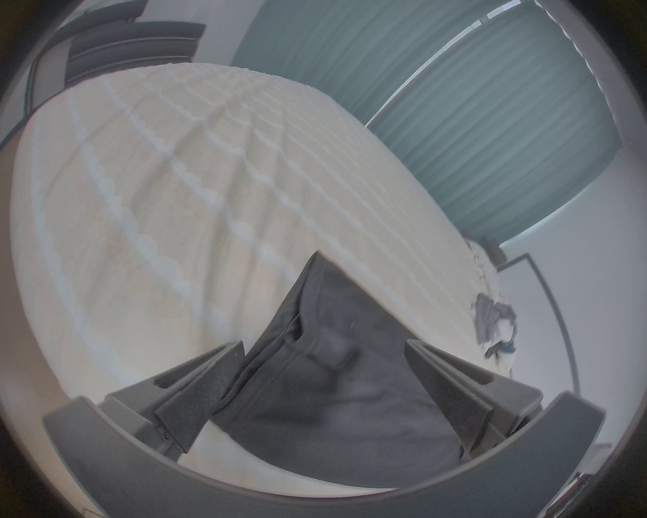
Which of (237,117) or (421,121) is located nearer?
(237,117)

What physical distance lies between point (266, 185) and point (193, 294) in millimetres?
147

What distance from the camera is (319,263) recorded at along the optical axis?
0.185 meters

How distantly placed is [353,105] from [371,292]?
1.595 m

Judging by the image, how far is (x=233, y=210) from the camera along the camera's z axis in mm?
158

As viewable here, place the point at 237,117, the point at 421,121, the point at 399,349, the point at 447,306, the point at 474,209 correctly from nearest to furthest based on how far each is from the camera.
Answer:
the point at 399,349 → the point at 237,117 → the point at 447,306 → the point at 421,121 → the point at 474,209

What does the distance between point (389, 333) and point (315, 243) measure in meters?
0.138

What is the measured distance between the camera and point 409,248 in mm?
354

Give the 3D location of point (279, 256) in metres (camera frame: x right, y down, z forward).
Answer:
(-0.040, -0.003, 0.165)

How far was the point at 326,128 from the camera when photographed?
44.7 centimetres

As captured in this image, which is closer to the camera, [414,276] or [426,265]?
[414,276]

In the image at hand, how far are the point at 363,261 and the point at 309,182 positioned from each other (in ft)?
0.470

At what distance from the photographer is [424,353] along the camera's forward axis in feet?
0.236

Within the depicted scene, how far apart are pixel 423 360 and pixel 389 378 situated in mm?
117

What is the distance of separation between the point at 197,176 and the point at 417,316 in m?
0.357

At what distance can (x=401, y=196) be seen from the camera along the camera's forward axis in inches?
20.35

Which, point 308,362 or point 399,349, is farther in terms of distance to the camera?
point 399,349

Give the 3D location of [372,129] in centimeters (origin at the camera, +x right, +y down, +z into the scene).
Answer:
(41.7, -106.9, 121.2)

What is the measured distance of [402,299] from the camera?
255mm

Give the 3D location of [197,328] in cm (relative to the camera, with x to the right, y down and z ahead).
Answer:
(-8.5, 4.7, 9.9)

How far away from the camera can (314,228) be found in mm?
214

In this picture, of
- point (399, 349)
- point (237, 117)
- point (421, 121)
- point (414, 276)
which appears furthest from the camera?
point (421, 121)

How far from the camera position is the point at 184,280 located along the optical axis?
0.108m
